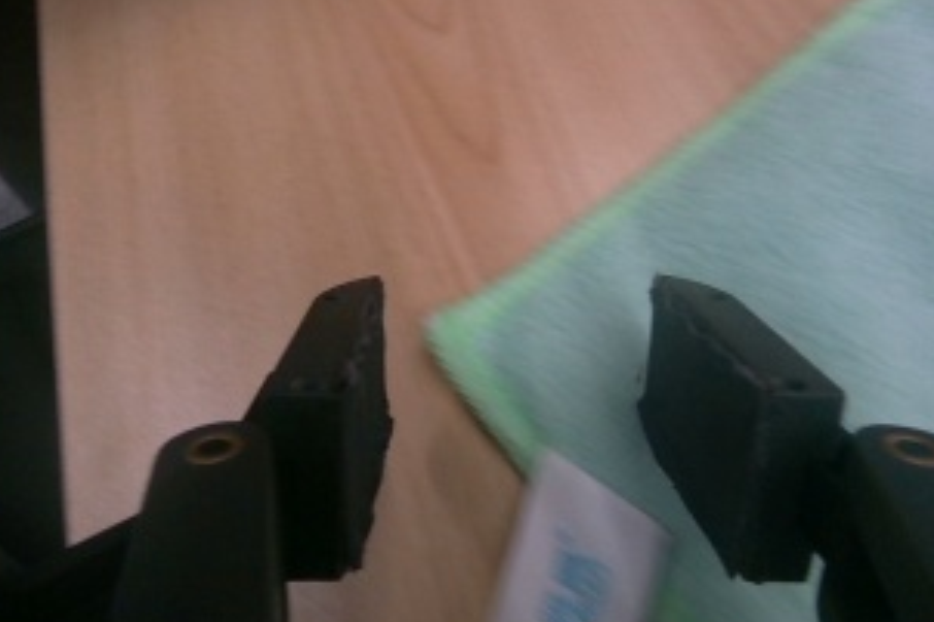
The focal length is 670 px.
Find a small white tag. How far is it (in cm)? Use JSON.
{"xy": [582, 570], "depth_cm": 10.8}
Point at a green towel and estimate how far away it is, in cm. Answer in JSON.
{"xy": [892, 202], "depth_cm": 12.7}
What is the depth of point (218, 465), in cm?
6.3
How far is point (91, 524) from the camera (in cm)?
12.2
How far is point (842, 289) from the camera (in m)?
0.12
